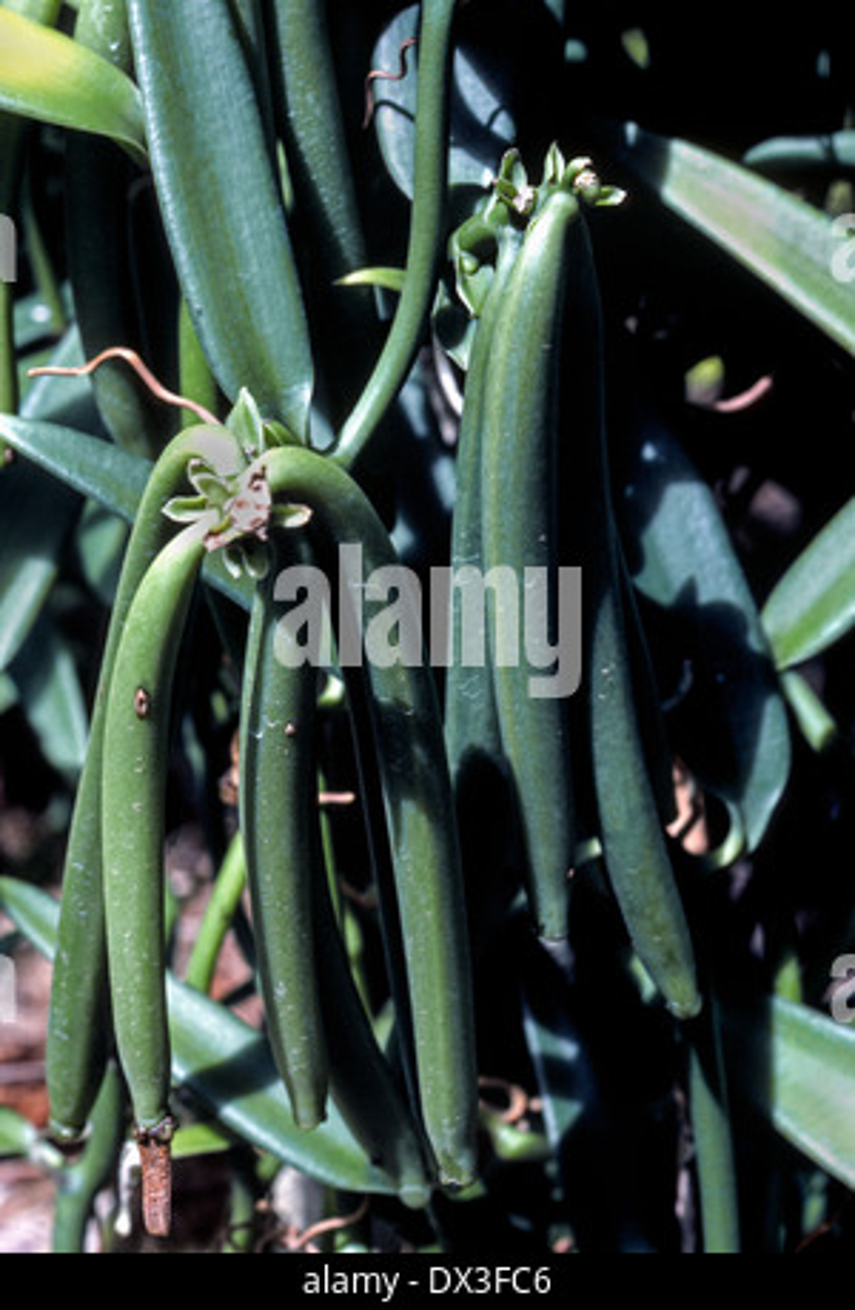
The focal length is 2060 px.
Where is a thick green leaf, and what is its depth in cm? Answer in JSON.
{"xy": [708, 625], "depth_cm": 45.5}
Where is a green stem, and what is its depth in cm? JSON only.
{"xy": [713, 1137], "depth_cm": 45.4}
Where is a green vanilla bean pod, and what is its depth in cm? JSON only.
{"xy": [619, 682], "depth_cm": 40.2}
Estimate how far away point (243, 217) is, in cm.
39.3
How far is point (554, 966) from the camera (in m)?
0.48
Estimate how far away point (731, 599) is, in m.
0.45
